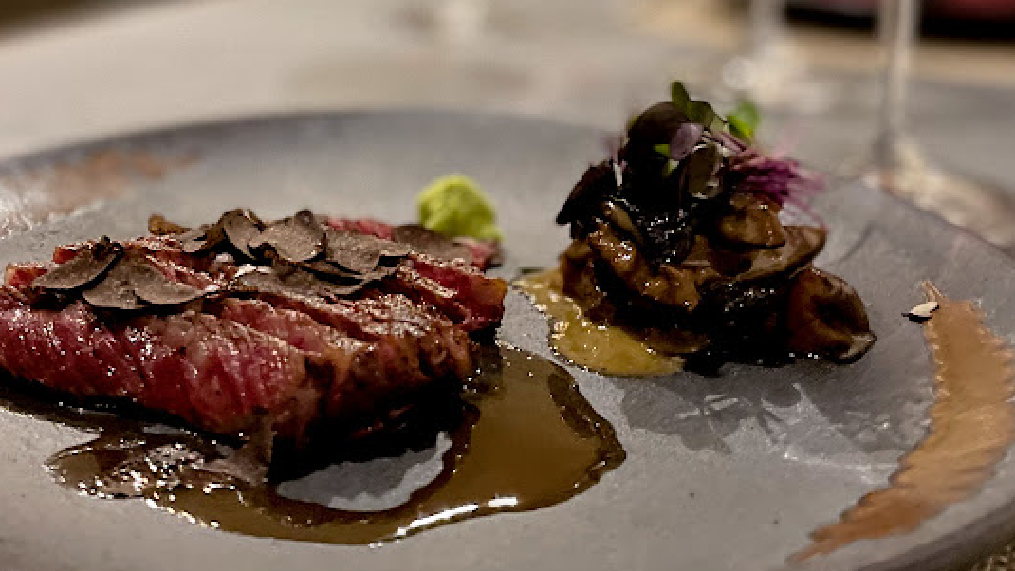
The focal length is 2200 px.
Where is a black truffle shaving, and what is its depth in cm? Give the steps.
Location: (80, 268)
Edges: (38, 289), (120, 247)
Apparent span = √((120 - 38)² + (289 - 247)²) = 92 px
Actual span ≈ 1.9 cm
Depth = focal length · actual span / apparent span = 2200 · 1.9 / 92 = 45.4 cm
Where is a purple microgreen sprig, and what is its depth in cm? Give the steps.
Location: (727, 154)
Edges: (670, 116), (805, 196)
Apparent span = √((805 - 670)² + (196 - 116)²) = 157 px
Actual span ≈ 3.4 cm
Depth = focal length · actual span / apparent span = 2200 · 3.4 / 157 = 47.6 cm
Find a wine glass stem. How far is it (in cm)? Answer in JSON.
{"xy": [900, 23], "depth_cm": 59.6}
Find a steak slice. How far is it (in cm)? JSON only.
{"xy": [236, 334], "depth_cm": 43.1}
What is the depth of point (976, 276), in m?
0.463
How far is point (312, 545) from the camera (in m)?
0.392
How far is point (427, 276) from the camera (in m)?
0.466
